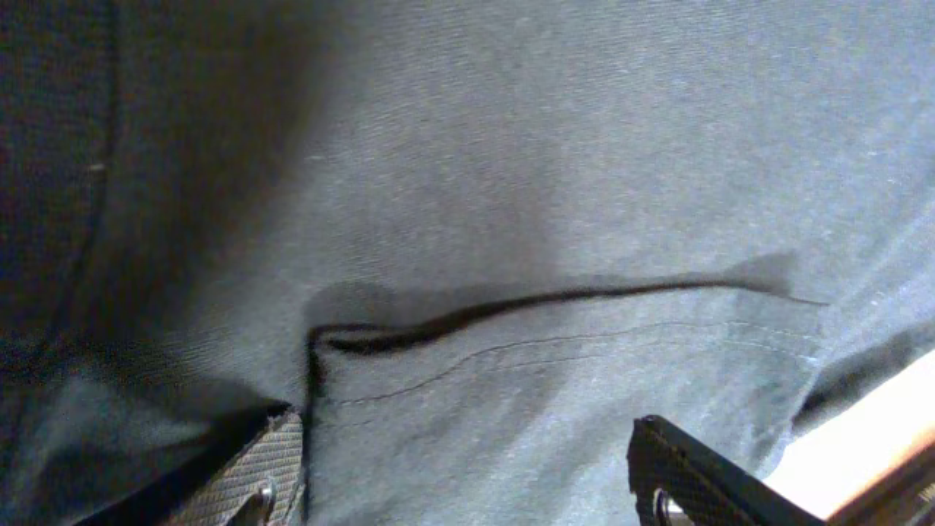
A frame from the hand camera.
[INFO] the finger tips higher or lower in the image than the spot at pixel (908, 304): lower
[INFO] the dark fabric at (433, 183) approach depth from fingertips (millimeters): 10
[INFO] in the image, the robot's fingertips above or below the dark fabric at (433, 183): below
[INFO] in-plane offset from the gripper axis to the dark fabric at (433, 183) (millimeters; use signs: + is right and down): -5, -48
